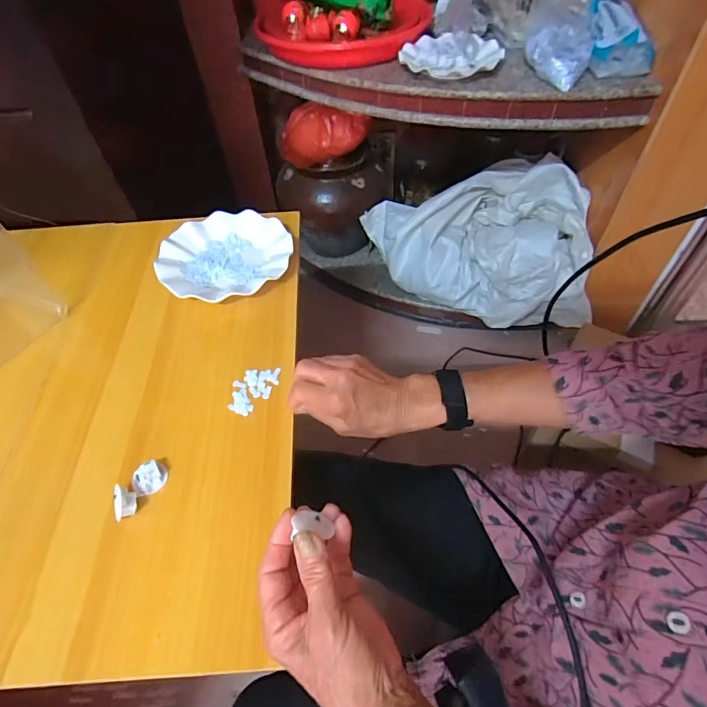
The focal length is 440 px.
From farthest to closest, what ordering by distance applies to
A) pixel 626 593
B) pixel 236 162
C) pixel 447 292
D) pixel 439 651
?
1. pixel 236 162
2. pixel 447 292
3. pixel 439 651
4. pixel 626 593

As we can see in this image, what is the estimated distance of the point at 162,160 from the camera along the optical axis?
1.160m

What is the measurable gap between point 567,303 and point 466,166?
0.671 m

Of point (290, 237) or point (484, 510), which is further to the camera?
point (290, 237)

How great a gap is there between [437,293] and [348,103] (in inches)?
18.13

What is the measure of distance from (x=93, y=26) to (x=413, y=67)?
69.6 centimetres

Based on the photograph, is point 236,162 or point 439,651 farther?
point 236,162

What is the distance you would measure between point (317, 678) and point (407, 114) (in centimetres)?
86.0

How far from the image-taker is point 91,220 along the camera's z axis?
0.709 m

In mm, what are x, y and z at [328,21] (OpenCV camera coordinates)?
(-48, -641, 844)

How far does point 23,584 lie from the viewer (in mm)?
452

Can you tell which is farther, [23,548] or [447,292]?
[447,292]

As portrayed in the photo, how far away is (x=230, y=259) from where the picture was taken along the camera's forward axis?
2.065 ft

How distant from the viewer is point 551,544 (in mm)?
438

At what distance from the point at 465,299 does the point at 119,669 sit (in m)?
0.938

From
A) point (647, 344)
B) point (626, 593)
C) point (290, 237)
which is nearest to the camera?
point (626, 593)

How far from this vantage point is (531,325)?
3.672 feet

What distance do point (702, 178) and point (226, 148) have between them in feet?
3.544

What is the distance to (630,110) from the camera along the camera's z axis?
2.435 feet

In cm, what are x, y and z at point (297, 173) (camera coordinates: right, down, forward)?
(-14.5, -46.6, 113.3)

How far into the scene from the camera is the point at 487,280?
3.376 ft

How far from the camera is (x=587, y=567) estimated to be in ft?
1.212

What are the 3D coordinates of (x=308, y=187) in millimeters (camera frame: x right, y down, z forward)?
(-114, -421, 1112)
